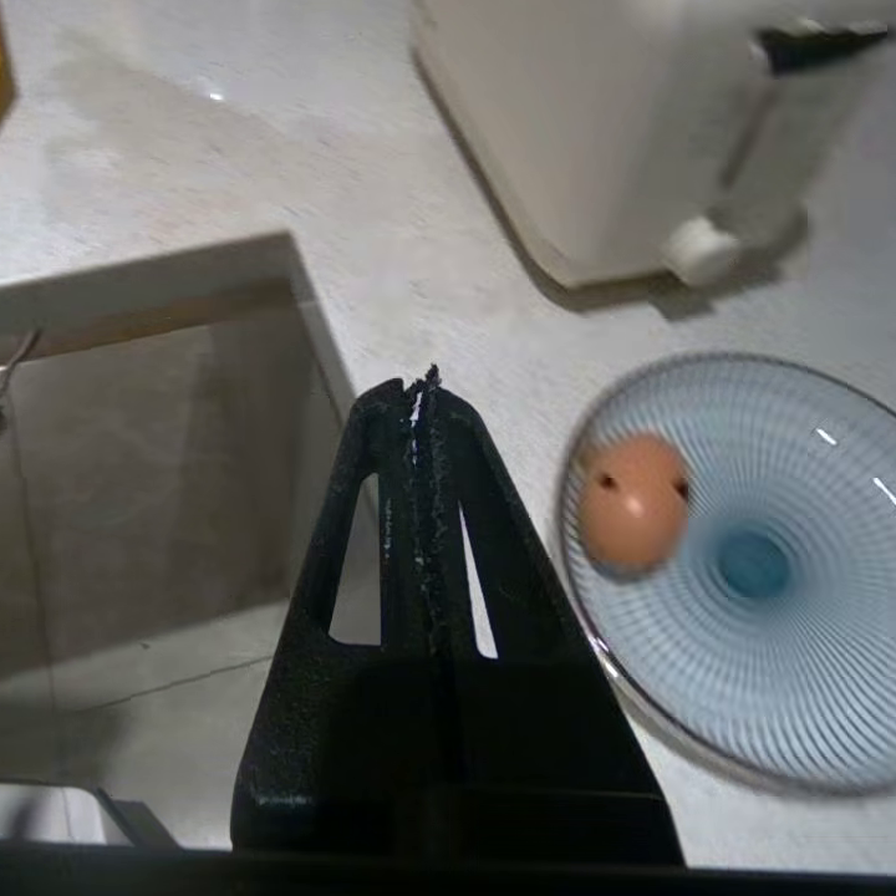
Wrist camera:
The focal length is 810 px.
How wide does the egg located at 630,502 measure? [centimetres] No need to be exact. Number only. 4
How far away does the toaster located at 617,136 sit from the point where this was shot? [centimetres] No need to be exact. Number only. 32
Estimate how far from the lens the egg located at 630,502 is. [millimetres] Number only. 304
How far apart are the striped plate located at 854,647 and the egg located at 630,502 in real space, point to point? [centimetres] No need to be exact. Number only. 11
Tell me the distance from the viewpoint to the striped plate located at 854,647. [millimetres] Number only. 315
